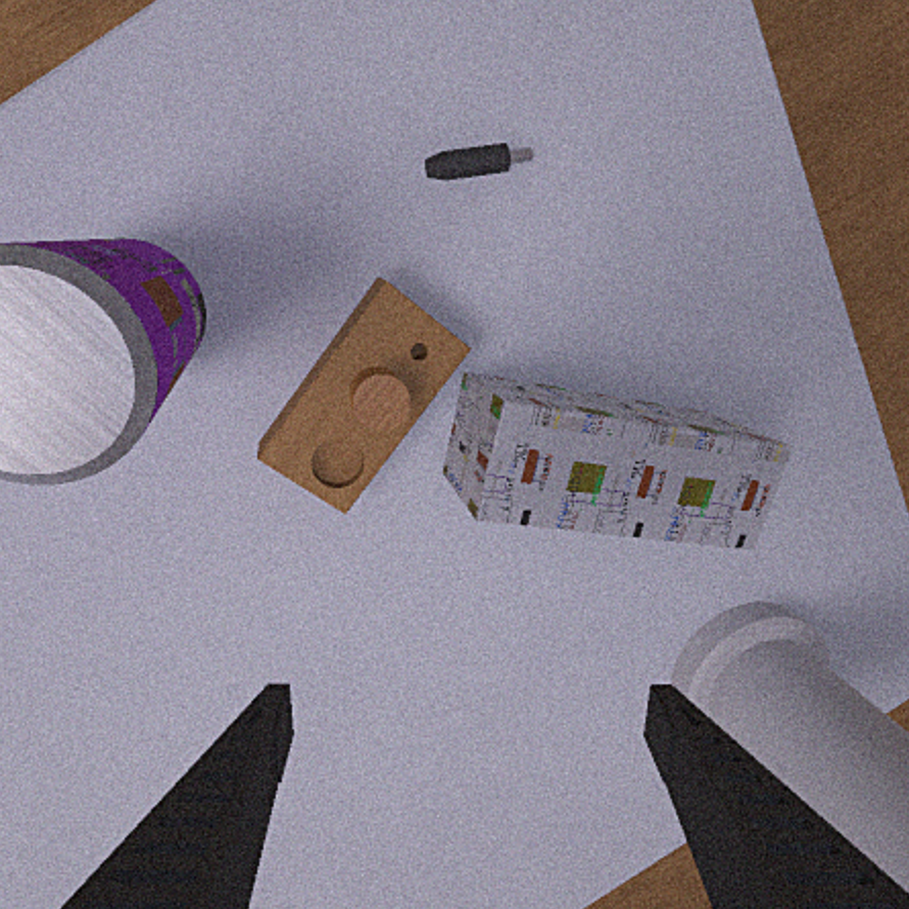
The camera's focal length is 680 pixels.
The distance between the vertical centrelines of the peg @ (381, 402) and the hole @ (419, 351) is 2.4 cm.
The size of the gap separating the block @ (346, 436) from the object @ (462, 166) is 4.2 cm.
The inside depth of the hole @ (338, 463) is 0.6 cm.
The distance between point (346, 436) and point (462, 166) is 11.5 cm.
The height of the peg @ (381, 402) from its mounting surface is 1.6 cm.
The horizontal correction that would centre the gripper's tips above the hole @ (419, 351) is 6.2 cm.
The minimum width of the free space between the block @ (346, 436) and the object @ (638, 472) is 1.1 cm.
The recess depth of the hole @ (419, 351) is 1.1 cm.
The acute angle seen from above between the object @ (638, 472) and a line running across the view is 12 degrees.
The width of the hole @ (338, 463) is 2.2 cm.
